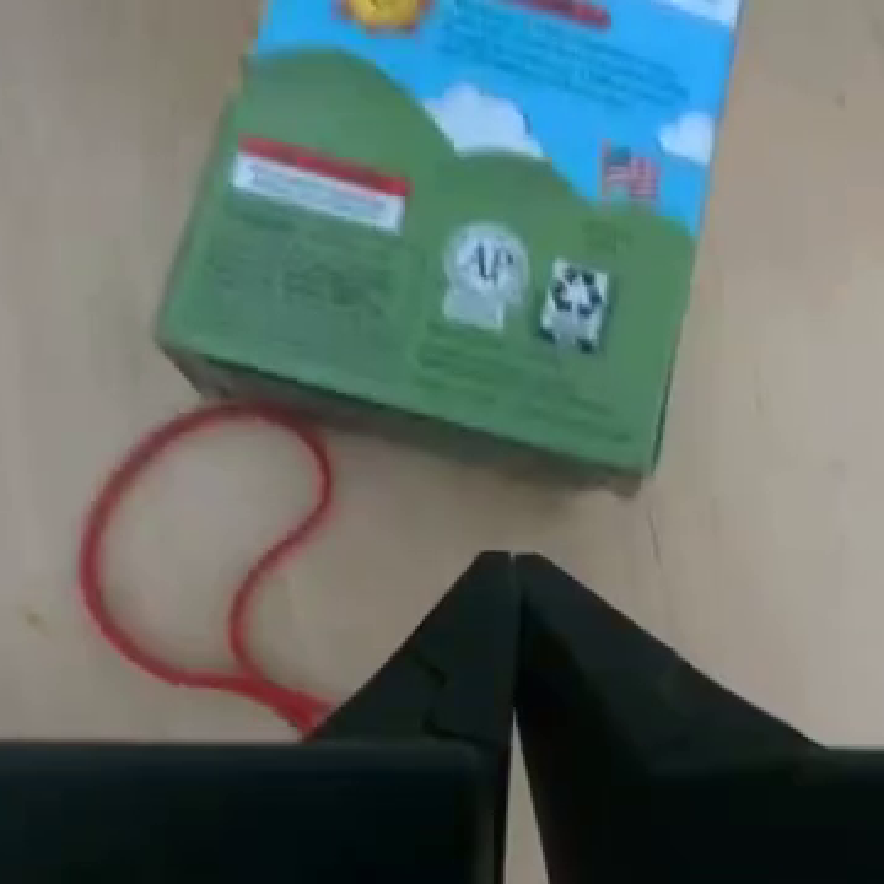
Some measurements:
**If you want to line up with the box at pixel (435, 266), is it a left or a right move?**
left

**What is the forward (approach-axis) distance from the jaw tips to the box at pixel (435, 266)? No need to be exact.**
0.02 m

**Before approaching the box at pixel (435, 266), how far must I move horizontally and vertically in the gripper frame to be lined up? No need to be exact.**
left: 0.01 m and up: 0.04 m

